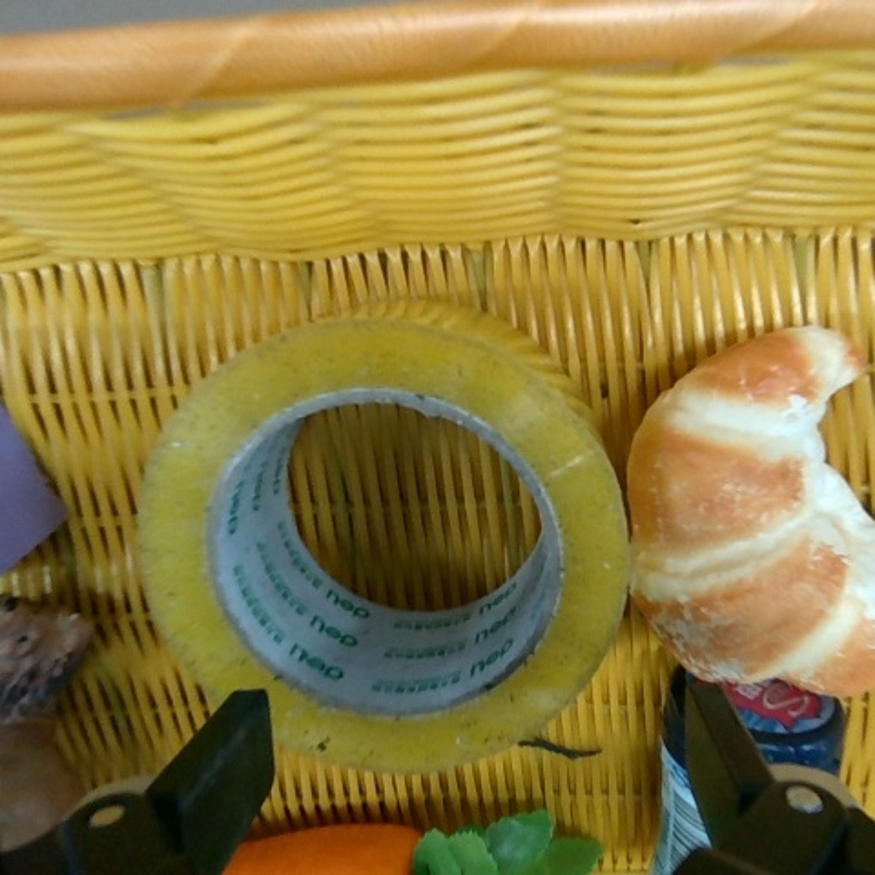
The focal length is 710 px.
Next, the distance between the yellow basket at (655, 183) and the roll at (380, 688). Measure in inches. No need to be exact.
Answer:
6 in
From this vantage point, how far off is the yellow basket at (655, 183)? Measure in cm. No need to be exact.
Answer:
16 cm
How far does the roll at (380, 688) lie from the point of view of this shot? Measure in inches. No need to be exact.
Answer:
7 in
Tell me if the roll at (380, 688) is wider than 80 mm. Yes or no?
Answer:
yes
